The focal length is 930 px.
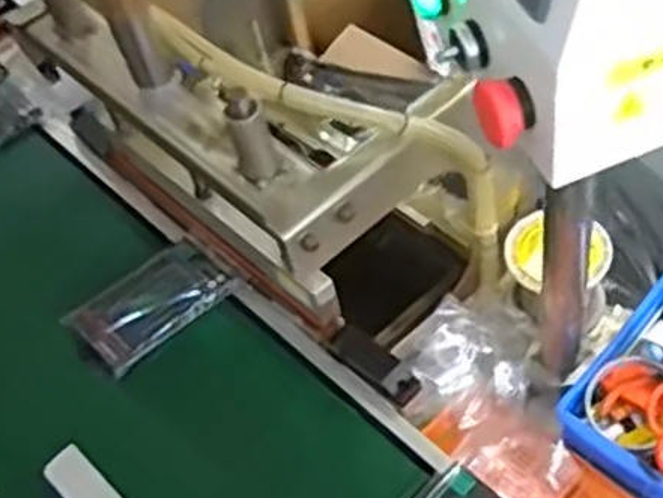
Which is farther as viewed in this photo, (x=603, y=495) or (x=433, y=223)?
(x=433, y=223)

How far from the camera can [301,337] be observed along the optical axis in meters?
0.847

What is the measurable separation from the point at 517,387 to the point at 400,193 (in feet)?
0.809

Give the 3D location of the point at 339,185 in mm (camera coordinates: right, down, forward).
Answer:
(6, -46, 686)

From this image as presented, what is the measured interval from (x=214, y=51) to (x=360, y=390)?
0.315 metres

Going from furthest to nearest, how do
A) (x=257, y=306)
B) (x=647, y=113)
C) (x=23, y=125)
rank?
(x=23, y=125), (x=257, y=306), (x=647, y=113)

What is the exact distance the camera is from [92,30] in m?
0.845

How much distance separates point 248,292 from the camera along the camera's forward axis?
875mm

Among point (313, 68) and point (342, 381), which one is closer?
point (342, 381)

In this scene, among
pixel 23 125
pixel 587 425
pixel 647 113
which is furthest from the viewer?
pixel 23 125

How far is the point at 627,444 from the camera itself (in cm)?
78.8

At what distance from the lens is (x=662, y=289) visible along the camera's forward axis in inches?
33.19

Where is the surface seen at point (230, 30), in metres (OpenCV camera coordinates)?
(-0.111, -0.244, 1.064)

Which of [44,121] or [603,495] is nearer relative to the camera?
[603,495]

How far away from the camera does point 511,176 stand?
841mm

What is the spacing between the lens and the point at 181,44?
73.1 centimetres

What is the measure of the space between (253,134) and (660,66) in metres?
0.302

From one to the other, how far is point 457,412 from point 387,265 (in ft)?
1.475

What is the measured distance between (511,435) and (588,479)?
0.078 metres

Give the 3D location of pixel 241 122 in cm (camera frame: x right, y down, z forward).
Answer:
(-6.2, -8.8, 65.9)

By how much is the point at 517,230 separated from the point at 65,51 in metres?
0.436

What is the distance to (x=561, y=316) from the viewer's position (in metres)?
0.776

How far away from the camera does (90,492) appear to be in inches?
29.09
